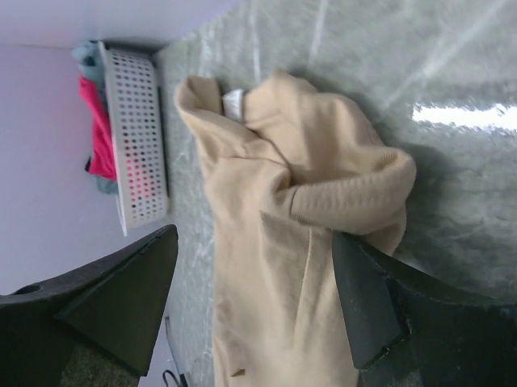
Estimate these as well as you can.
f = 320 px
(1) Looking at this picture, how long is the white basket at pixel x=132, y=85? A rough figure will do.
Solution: 305 millimetres.
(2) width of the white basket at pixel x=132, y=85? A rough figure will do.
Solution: 83 millimetres.
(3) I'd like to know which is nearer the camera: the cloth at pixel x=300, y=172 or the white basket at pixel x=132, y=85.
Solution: The cloth.
